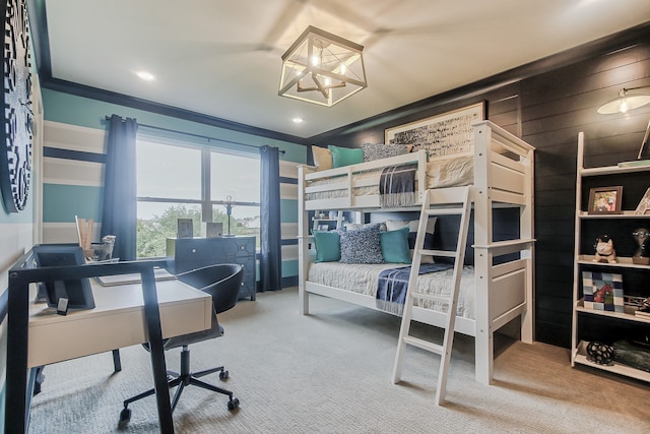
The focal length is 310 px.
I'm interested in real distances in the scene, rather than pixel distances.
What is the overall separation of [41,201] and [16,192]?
195cm

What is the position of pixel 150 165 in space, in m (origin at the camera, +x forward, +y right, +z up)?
(3.84, -2.18, 0.65)

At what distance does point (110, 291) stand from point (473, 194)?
2.18 metres

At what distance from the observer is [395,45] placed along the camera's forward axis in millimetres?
2453

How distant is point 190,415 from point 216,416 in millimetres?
149

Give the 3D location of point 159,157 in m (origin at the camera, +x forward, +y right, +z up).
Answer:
(3.92, -2.11, 0.77)

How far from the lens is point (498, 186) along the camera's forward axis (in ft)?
7.35

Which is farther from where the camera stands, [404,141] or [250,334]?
[404,141]

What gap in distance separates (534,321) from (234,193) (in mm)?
3916

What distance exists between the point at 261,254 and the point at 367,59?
308cm

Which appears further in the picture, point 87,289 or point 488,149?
point 488,149

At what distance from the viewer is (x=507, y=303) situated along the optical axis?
2.39 m

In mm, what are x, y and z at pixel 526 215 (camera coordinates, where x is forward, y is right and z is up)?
(2742, 1803, 9)

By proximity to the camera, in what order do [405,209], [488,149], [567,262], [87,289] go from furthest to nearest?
[405,209] > [567,262] > [488,149] > [87,289]

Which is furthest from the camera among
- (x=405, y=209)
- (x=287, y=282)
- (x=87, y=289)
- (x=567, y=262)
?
(x=287, y=282)

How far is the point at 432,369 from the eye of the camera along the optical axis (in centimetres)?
222

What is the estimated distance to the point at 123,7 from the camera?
2047 mm

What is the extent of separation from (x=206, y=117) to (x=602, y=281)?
4.47 meters

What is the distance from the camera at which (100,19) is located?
2.16 meters

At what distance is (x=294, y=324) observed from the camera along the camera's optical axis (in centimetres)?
316

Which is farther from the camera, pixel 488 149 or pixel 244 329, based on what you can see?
pixel 244 329

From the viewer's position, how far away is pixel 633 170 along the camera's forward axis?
2127mm

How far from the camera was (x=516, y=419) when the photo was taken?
1655mm
